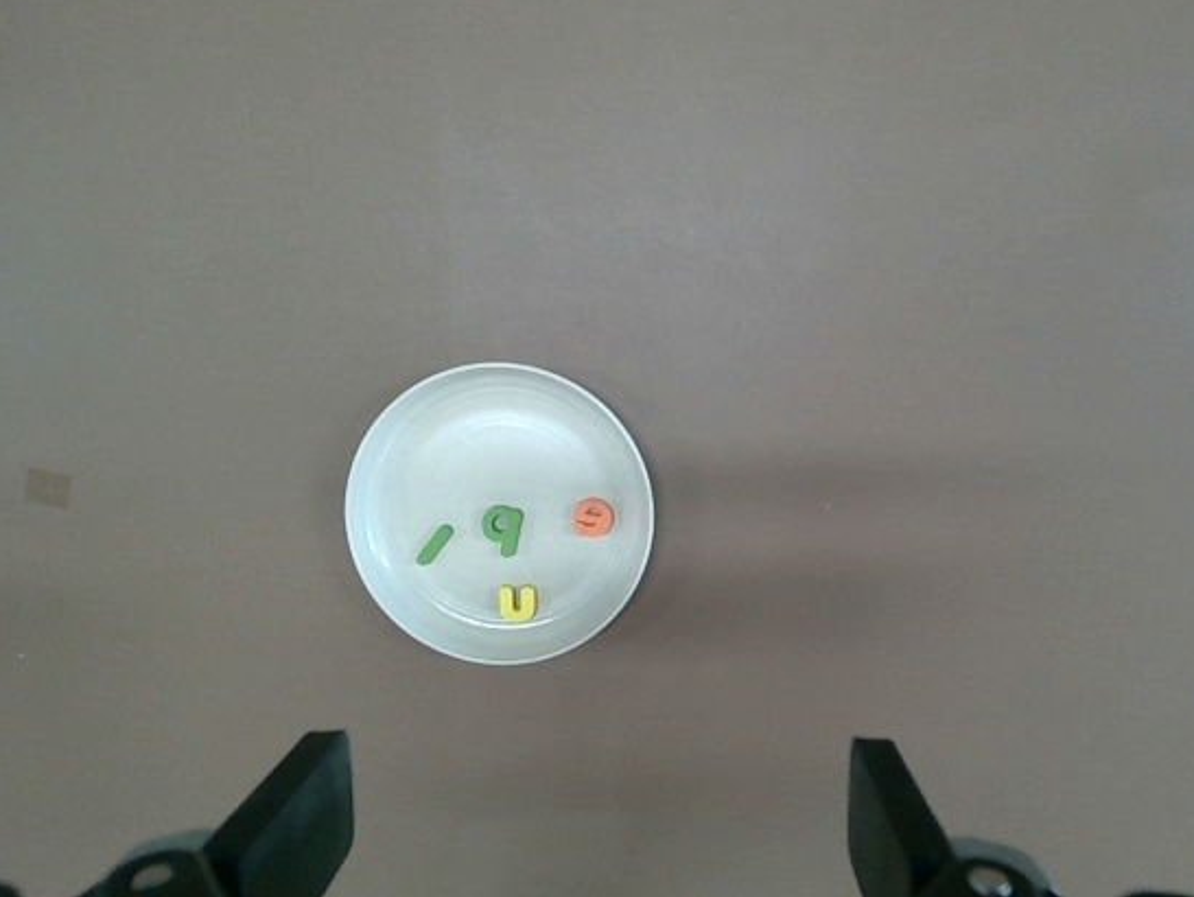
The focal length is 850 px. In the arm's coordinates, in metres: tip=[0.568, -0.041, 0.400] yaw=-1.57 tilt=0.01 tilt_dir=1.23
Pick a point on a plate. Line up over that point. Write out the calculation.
Plate: pixel (499, 493)
Going straight down, the gripper lands at: (650, 470)
Gap right in the image ≈ -0.100 m
Gap up in the image ≈ -0.014 m
Image right, in the arm's axes = (cos(yaw), sin(yaw)) = (cos(-1.57), sin(-1.57)) = (0.001, -1.000)
Image up, in the arm's axes = (-sin(yaw), cos(yaw)) = (1.000, 0.001)
Move = gap right × image right + gap up × image up = -0.100 × (0.001, -1.000) + (-0.014) × (1.000, 0.001) = (-0.014, 0.100) m
Target = tip + move = (0.568, -0.041) + (-0.014, 0.100) = (0.554, 0.059) m
Distance to move = √((-0.014)² + 0.100²) = 0.101 m
Already lined up (within 0.02 m)? 0.101 ≥ 0.02, so no
